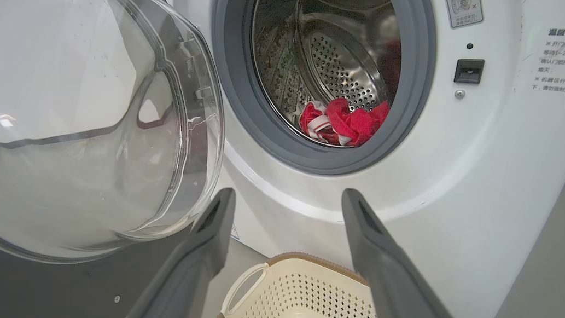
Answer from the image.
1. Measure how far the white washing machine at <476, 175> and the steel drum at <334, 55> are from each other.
Roughly 0.520 meters.
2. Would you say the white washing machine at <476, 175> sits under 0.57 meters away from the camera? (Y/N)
Y
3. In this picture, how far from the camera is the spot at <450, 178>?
Its depth is about 0.296 meters.
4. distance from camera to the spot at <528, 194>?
Its depth is about 0.251 meters.
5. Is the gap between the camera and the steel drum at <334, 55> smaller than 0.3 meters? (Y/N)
N
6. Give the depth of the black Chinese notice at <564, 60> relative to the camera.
Roughly 0.192 meters from the viewpoint.
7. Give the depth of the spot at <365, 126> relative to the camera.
Around 0.421 meters.
